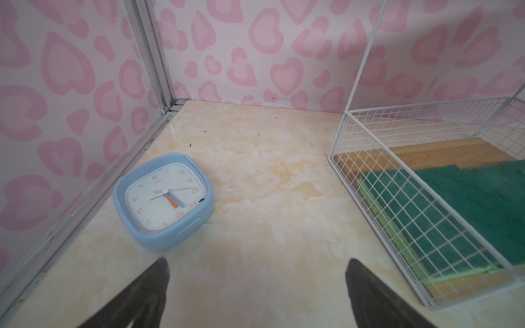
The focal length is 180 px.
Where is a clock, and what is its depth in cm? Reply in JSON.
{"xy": [163, 195], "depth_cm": 19.9}
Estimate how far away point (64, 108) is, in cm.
25.9
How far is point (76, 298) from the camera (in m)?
0.164
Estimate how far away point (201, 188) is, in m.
0.206
